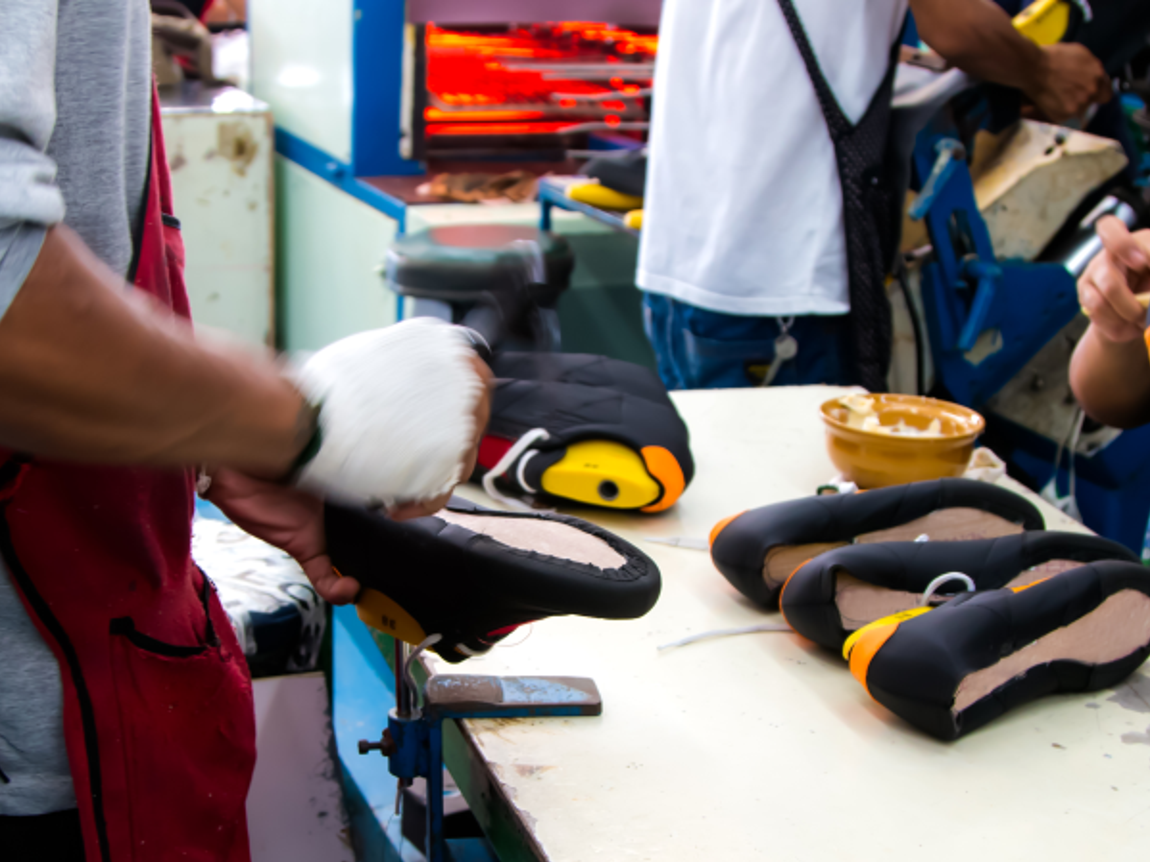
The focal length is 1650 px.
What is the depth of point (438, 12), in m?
2.152
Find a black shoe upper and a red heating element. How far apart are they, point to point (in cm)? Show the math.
Black shoe upper: at (928, 567), depth ≈ 102.5 cm
Red heating element: at (538, 79), depth ≈ 221.4 cm
Difference across the image ≈ 66.6 cm
Depth difference = 221.4 − 102.5 = 118.9 cm
Distance = √(difference across the image² + depth difference²) = √(66.6² + 118.9²) = 136.3 cm
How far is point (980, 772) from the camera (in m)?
0.929
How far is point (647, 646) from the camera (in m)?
1.034
